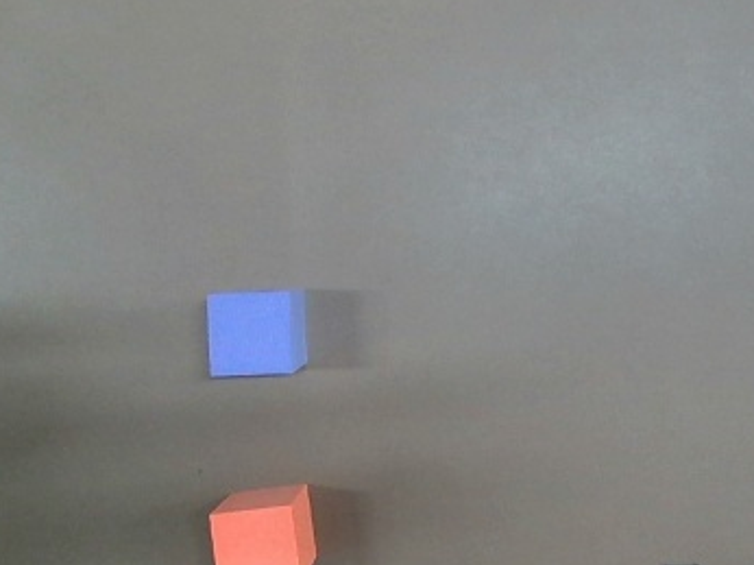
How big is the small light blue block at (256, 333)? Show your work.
Physical size: about 6.7 cm
Opposite edges: (210, 336), (304, 331)
Size in the image = sqrt((304 - 210)^2 + (336 - 331)^2) = 94 px
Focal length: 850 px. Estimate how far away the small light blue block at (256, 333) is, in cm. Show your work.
Distance = focal length * physical size / size in the image = 850 * 6.7 / 94 = 60.6 cm
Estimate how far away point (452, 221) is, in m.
0.67
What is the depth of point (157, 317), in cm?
67.2
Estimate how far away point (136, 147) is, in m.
0.67
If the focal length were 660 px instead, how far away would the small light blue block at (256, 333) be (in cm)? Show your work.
Distance = focal length * physical size / size in the image = 660 * 6.7 / 94 = 47.0 cm
